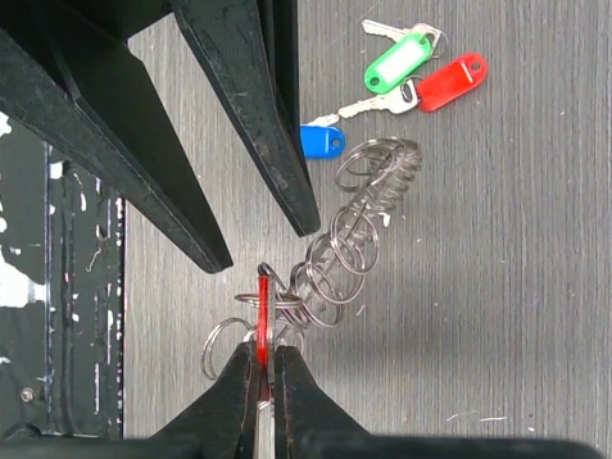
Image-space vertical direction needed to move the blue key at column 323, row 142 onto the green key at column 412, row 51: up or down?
up
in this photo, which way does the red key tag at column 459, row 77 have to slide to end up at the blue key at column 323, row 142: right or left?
left
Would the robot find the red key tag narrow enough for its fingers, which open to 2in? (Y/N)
Y
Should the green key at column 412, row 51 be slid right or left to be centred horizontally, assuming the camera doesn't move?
left
